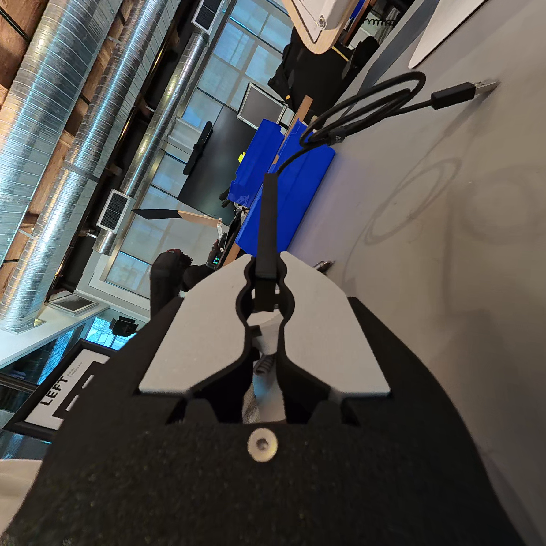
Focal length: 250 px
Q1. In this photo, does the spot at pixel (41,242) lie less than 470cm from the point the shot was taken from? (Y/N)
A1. Y

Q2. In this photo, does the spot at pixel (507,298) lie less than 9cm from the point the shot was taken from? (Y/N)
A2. N

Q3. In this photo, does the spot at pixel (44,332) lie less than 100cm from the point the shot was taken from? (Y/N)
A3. N

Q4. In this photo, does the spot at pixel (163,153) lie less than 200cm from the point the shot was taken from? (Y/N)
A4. N

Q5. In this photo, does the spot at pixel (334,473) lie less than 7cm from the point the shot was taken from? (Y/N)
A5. Y

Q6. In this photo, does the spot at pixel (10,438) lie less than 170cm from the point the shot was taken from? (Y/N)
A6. N

